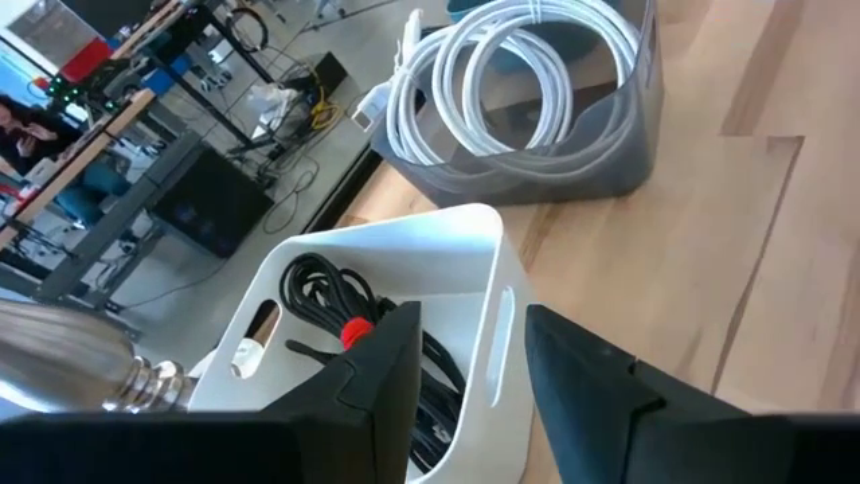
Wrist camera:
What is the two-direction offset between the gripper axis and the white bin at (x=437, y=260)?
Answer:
left: 0.9 cm, down: 5.0 cm
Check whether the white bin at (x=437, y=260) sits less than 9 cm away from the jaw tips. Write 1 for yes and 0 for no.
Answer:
0
